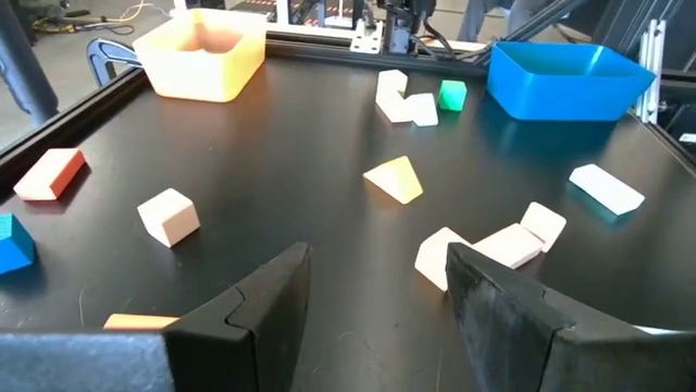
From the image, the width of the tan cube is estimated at 4.4cm.
